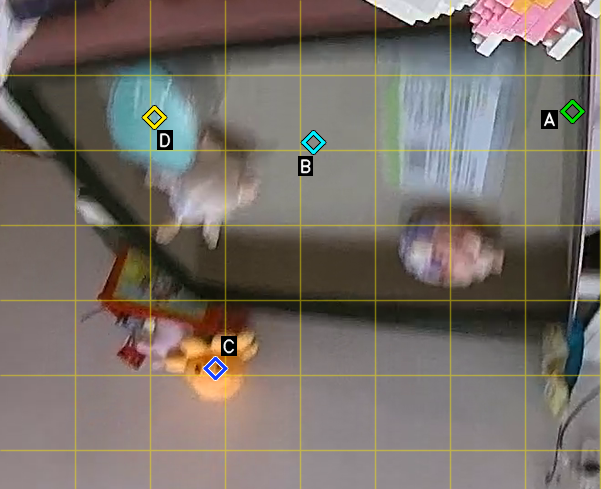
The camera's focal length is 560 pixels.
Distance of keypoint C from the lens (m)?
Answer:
1.25 m.
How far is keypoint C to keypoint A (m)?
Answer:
1.14 m.
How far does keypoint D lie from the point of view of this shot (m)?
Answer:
0.27 m.
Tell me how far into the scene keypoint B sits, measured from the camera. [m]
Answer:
0.31 m.
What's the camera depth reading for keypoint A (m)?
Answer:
0.20 m.
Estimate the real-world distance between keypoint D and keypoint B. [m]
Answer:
0.09 m.
